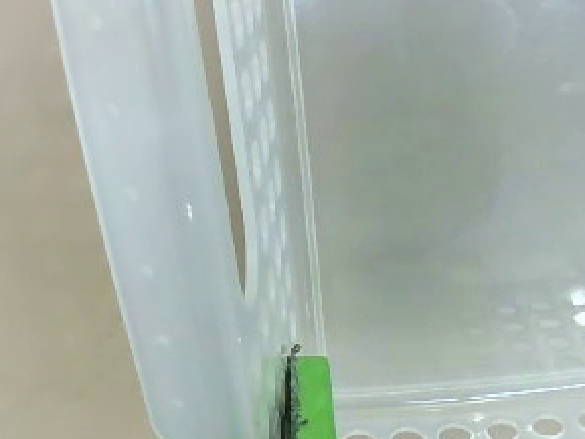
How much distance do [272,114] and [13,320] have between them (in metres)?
0.104

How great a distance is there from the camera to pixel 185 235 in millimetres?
89

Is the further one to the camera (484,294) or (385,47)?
(484,294)

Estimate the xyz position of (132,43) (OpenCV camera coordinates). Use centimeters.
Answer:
(-1.7, -1.9, 7.7)

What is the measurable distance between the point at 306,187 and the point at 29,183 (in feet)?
0.236

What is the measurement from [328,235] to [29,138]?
0.079 metres

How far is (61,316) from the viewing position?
200 mm

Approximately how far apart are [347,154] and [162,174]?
9.2 cm

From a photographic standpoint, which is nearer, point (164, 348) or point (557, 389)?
point (164, 348)

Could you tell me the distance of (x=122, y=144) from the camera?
81mm

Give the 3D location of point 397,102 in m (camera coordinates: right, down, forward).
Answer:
(0.024, -0.027, 0.165)

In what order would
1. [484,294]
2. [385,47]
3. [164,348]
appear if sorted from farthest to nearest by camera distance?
[484,294] > [385,47] > [164,348]

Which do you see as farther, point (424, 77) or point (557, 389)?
point (557, 389)

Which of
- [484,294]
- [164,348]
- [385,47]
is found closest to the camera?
[164,348]

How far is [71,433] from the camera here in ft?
0.721

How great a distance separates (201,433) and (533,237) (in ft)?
0.363

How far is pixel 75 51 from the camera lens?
0.075 metres

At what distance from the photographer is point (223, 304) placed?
0.099 m

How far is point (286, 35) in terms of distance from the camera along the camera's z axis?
6.25 inches

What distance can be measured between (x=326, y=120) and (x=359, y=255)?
0.120ft

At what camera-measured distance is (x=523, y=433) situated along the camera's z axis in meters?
0.187

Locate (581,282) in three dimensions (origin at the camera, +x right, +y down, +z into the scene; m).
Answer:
(0.076, 0.017, 0.183)

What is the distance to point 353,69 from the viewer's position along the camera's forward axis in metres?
0.162
